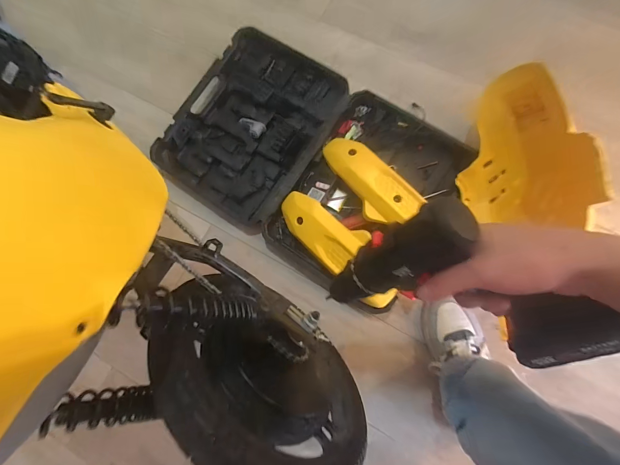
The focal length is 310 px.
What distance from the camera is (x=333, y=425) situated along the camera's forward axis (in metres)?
0.482

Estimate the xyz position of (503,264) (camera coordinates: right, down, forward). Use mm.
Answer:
(146, 24, 232)

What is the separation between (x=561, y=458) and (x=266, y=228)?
565 millimetres

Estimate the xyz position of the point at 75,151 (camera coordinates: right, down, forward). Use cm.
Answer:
(-28.5, -9.9, 37.1)

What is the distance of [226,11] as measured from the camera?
0.767 meters

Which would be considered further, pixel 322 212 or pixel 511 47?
pixel 511 47

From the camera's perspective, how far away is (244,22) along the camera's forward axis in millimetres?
777

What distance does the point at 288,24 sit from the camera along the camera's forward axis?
0.773 m

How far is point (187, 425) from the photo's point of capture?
32.1 cm

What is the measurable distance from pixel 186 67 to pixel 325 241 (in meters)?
0.621

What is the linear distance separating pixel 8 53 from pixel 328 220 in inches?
26.48

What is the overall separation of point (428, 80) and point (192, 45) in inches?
24.09

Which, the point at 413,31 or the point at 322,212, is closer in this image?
the point at 322,212

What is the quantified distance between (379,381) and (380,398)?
3.4 centimetres

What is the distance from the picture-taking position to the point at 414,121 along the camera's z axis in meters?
0.684

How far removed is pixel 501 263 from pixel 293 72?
0.700 meters

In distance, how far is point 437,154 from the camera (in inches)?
26.78

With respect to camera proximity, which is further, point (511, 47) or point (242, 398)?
point (511, 47)

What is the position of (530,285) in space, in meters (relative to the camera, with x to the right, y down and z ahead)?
(0.162, 0.039, 0.224)

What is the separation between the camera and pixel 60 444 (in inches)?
27.97

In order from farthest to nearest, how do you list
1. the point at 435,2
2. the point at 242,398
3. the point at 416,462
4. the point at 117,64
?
the point at 117,64, the point at 435,2, the point at 416,462, the point at 242,398

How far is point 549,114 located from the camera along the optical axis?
596mm

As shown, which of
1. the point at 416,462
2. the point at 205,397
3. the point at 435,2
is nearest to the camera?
the point at 205,397
